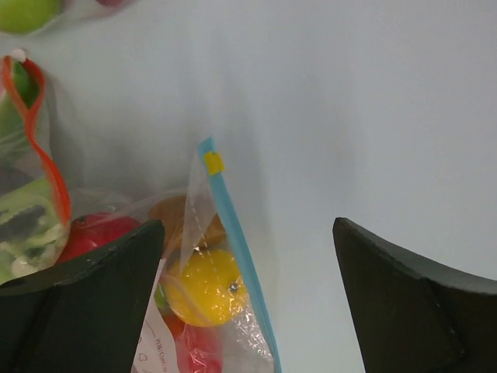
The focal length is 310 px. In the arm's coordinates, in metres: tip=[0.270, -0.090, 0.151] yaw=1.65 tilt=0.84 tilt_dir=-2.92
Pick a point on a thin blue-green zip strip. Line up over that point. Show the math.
Thin blue-green zip strip: pixel (233, 232)
Where the gripper would land: (267, 198)
Error right in the picture ≈ -0.013 m
Error up in the picture ≈ -0.014 m
Picture right, in the arm's axes = (cos(yaw), sin(yaw)) = (cos(1.65), sin(1.65)) = (-0.079, 0.997)
Picture up, in the arm's axes = (-sin(yaw), cos(yaw)) = (-0.997, -0.079)
Move = error right * picture right + error up * picture up = -0.013 * (-0.079, 0.997) + (-0.014) * (-0.997, -0.079) = (0.015, -0.012) m
Goal = tip + move = (0.270, -0.090) + (0.015, -0.012) = (0.285, -0.102) m
Distance to move = sqrt(0.015^2 + (-0.012)^2) = 0.019 m
Lined up before moving (within 0.02 m)? 0.019 < 0.02, so yes
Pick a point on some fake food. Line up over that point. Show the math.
Fake food: pixel (206, 289)
Where the gripper would land: (267, 198)
Error right in the picture ≈ -0.039 m
Error up in the picture ≈ -0.062 m
Picture right, in the arm's axes = (cos(yaw), sin(yaw)) = (cos(1.65), sin(1.65)) = (-0.079, 0.997)
Picture up, in the arm's axes = (-sin(yaw), cos(yaw)) = (-0.997, -0.079)
Move = error right * picture right + error up * picture up = -0.039 * (-0.079, 0.997) + (-0.062) * (-0.997, -0.079) = (0.065, -0.034) m
Goal = tip + move = (0.270, -0.090) + (0.065, -0.034) = (0.335, -0.124) m
Distance to move = sqrt(0.065^2 + (-0.034)^2) = 0.073 m
Lined up before moving (within 0.02 m)? 0.073 >= 0.02, so no
